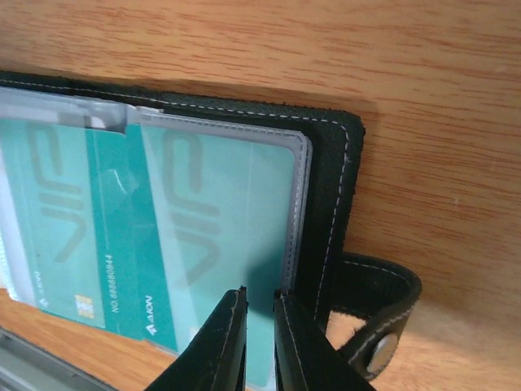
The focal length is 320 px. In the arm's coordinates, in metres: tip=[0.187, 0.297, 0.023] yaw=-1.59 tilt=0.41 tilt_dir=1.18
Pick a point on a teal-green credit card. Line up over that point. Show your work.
Teal-green credit card: pixel (69, 182)
Spot straight below the gripper: (266, 296)
Error right in the picture ≈ -0.074 m
Error up in the picture ≈ 0.030 m
Picture right, in the arm's axes = (cos(yaw), sin(yaw)) = (cos(-1.59), sin(-1.59)) = (-0.019, -1.000)
Picture up, in the arm's axes = (-sin(yaw), cos(yaw)) = (1.000, -0.019)
Move = error right · picture right + error up · picture up = -0.074 · (-0.019, -1.000) + 0.030 · (1.000, -0.019) = (0.031, 0.073) m
Target = tip + move = (0.187, 0.297) + (0.031, 0.073) = (0.218, 0.370) m
Length of the move = √(0.031² + 0.073²) = 0.079 m
Lined up to begin with (within 0.02 m)? 0.079 ≥ 0.02, so no
